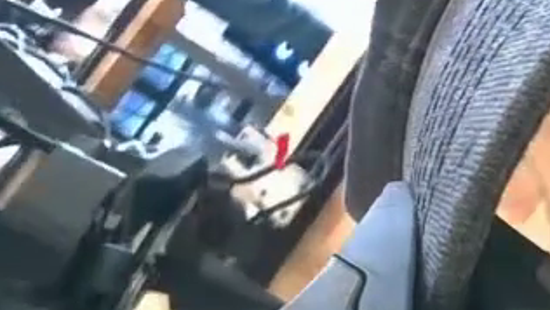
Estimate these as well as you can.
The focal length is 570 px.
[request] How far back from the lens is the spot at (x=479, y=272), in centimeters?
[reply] 7.1 centimeters
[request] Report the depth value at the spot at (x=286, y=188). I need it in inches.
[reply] 21.9 inches
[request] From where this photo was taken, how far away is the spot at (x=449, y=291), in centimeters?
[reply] 7.5 centimeters
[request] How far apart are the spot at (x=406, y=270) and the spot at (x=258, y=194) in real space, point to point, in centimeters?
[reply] 50.3 centimeters
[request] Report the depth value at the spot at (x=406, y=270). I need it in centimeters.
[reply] 6.9 centimeters
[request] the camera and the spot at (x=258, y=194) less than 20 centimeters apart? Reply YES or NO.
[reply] NO
